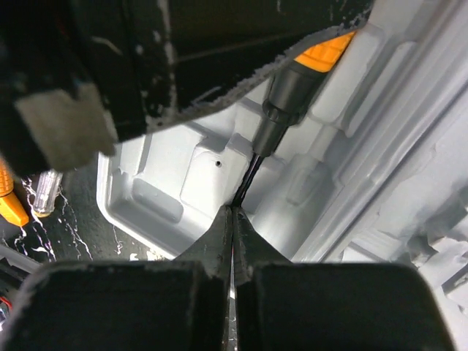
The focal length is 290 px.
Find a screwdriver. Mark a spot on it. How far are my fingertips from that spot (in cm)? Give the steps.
Where the fingertips would meet: pixel (233, 216), depth ≈ 14.9 cm
Screwdriver: pixel (296, 83), depth ≈ 9.6 cm
Forward = object depth - fingertip depth = 9.6 - 14.9 = -5.3 cm
Right of the fingertips ≈ 2.2 cm
Down from the fingertips ≈ -5.1 cm
Straight-line distance = √(forward² + right² + down²) = √((-5.3)² + 2.2² + (-5.1)²) = 7.7 cm
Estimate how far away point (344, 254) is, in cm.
14.3
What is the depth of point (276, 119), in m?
0.105
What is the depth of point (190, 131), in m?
0.144
